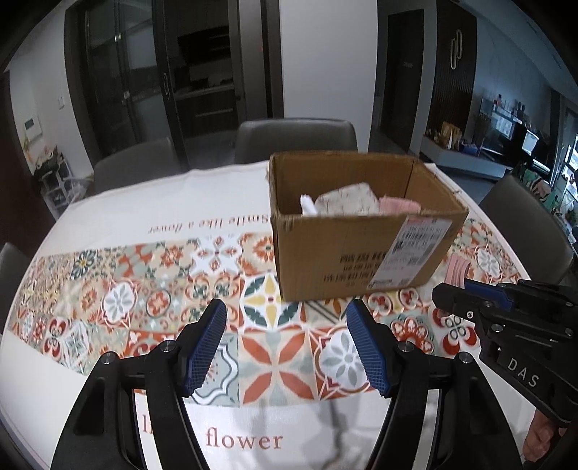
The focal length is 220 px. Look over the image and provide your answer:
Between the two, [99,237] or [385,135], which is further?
[385,135]

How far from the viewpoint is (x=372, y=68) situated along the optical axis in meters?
0.962

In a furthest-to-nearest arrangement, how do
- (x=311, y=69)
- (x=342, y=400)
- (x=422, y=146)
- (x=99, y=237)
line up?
1. (x=422, y=146)
2. (x=311, y=69)
3. (x=99, y=237)
4. (x=342, y=400)

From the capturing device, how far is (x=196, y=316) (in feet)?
0.942

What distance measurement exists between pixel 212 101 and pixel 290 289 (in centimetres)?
328.5

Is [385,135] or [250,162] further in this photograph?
[385,135]

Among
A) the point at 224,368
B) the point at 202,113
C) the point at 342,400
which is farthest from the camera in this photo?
the point at 202,113

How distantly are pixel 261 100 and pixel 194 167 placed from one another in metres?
1.268

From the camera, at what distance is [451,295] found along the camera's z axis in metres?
0.116

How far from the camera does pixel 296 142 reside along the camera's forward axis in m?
0.607

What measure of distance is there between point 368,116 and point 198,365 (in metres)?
1.563

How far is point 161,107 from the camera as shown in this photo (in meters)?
1.141

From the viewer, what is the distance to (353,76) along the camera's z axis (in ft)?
3.328

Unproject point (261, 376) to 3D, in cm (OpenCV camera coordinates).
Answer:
(-3.0, 15.5, 23.1)

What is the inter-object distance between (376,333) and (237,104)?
1.679 m

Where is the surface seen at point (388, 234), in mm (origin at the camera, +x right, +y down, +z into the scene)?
(104, -11, 210)

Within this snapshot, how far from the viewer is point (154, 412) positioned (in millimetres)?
44

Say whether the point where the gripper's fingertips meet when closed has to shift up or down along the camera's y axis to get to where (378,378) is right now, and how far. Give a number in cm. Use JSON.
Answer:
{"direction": "down", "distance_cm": 1.7}

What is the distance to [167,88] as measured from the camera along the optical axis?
1.014 m

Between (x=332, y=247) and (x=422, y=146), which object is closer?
(x=332, y=247)

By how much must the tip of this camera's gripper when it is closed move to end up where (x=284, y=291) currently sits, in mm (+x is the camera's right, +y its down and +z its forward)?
(-3, 22, 145)

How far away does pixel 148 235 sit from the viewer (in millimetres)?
411

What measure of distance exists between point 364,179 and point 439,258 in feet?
0.536

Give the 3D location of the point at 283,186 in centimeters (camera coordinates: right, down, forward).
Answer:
(-0.5, -8.9, 32.4)

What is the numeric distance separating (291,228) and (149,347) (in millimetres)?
261

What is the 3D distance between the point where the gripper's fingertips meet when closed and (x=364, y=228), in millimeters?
115

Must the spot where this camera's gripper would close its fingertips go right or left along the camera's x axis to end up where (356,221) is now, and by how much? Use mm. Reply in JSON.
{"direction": "right", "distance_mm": 64}
